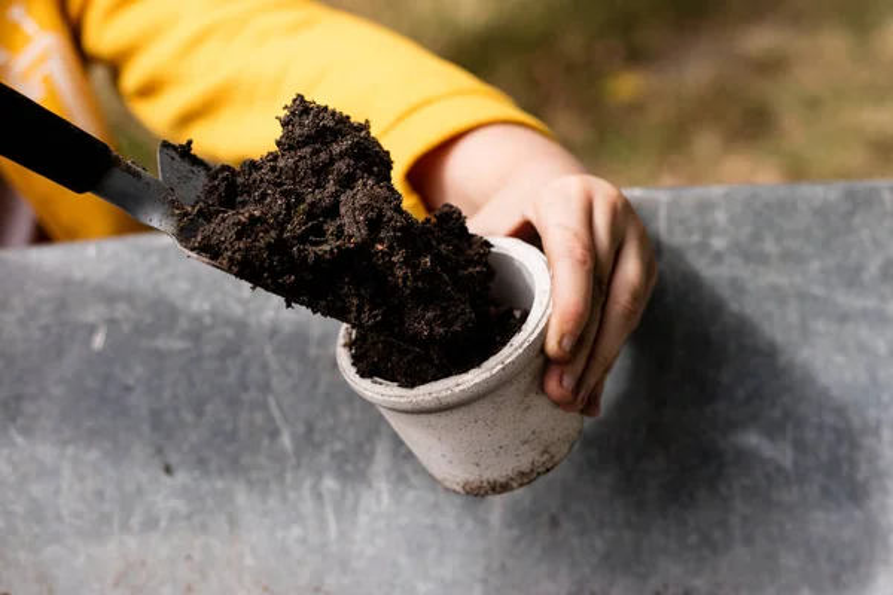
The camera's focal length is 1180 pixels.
object width the ceramic pot at x=485, y=399 (inches) ... 3.5
the ceramic pot at x=485, y=399 depth estimate (inches) ... 15.9
